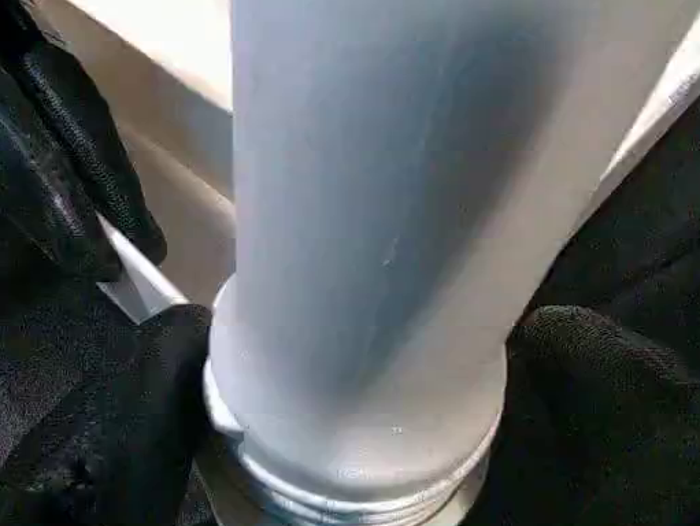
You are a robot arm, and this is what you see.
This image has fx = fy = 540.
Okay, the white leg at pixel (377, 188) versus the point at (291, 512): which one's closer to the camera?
white leg at pixel (377, 188)
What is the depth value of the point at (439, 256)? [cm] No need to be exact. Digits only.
6
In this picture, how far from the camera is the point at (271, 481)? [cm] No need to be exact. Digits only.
8
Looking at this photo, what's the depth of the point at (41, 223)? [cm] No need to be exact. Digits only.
13
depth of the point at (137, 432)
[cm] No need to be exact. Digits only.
7
